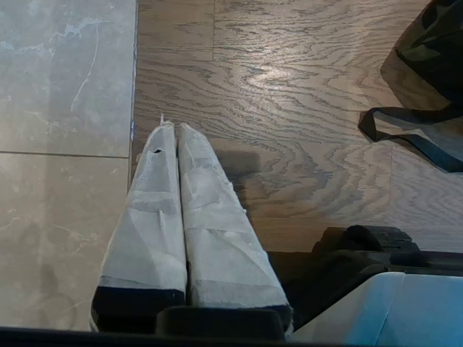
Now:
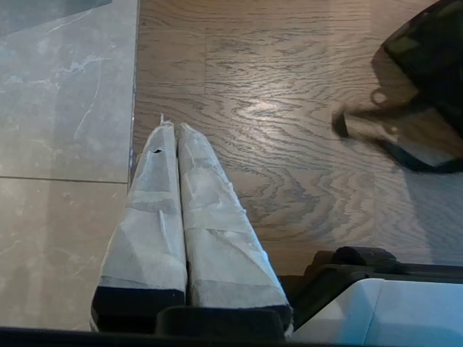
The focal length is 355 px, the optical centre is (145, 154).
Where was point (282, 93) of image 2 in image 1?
[297, 59]
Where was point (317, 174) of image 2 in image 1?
[331, 148]
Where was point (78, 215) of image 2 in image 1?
[77, 192]
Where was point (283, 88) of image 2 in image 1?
[299, 54]
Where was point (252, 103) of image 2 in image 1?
[264, 71]
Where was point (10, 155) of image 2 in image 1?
[4, 128]
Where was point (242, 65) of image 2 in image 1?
[255, 28]
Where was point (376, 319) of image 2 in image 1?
[393, 314]
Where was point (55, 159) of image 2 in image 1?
[51, 133]
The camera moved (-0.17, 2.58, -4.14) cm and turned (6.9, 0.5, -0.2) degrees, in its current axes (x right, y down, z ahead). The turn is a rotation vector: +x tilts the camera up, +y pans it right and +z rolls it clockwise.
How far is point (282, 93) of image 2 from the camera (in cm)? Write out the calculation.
Same point in image 1: (297, 59)
Lens distortion: small
Corrected for the turn = (297, 59) rotated by (-6.9, -0.5, 0.2) degrees = (290, 104)
Parallax in y = 104 - 93 = 11 px
Pixels from centre = 104 - 154 = -50 px
Depth = (focal length * move down - pixels from centre * move ahead) / parallax = (355 * 2.58 - (-50) * (-4.14)) / 11 = (915.9 - 207) / 11 = 708.9 / 11 = 64.4 cm
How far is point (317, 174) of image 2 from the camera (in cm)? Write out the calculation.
Same point in image 1: (331, 148)
Lens distortion: small
Corrected for the turn = (331, 148) rotated by (-6.9, -0.5, 0.2) degrees = (328, 191)
Parallax in y = 191 - 174 = 17 px
Pixels from centre = 191 - 154 = 37 px
Depth = (focal length * move down - pixels from centre * move ahead) / parallax = (355 * 2.58 - 37 * (-4.14)) / 17 = (915.9 - (-153.18)) / 17 = 1069.08 / 17 = 62.9 cm
